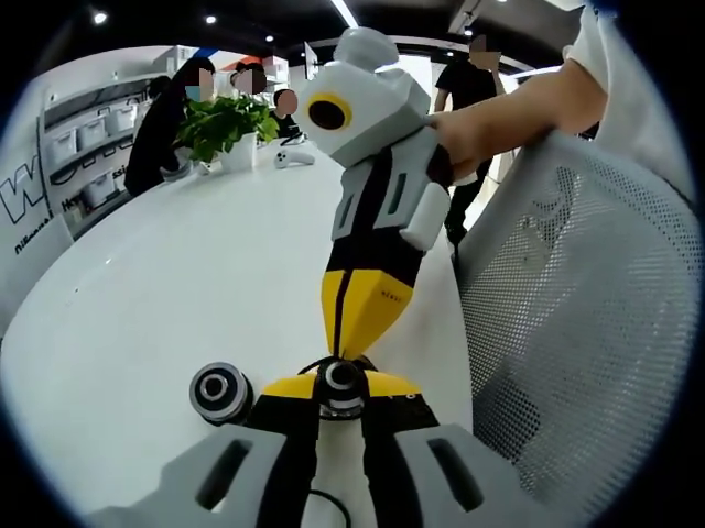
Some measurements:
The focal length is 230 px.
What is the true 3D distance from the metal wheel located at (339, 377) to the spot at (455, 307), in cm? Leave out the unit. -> 12.4
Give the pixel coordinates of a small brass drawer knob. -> No small brass drawer knob visible.
